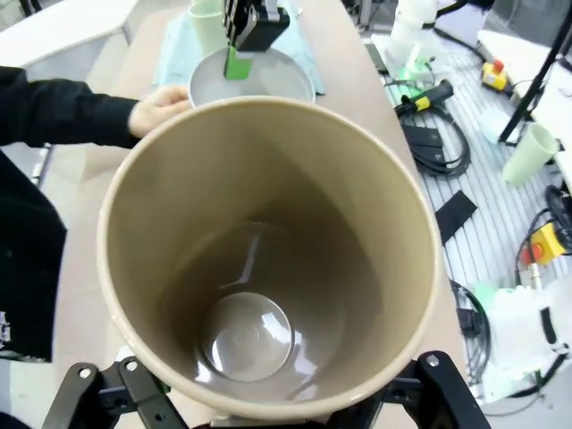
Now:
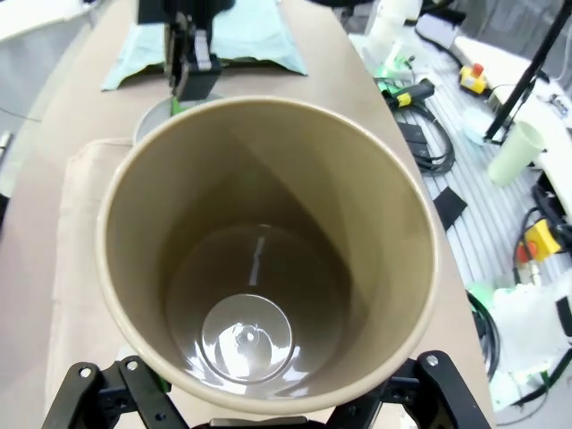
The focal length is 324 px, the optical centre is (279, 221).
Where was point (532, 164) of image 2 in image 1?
[551, 161]
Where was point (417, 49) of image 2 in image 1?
[437, 50]
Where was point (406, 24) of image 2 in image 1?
[424, 27]
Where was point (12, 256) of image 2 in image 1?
[78, 266]
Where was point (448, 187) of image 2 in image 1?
[460, 190]
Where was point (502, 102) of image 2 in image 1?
[522, 99]
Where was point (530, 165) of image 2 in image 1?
[549, 163]
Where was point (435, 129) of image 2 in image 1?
[454, 130]
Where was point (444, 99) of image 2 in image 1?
[465, 98]
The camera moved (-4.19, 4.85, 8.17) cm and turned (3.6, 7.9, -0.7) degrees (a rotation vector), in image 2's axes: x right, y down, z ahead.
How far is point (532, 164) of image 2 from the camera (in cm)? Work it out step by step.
Match in image 1: (551, 161)
Lens distortion: too large to triangulate
Estimated depth ≈ 72.0 cm
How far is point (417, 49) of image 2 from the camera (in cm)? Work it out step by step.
Match in image 1: (437, 50)
Lens distortion: too large to triangulate
Estimated depth ≈ 78.3 cm
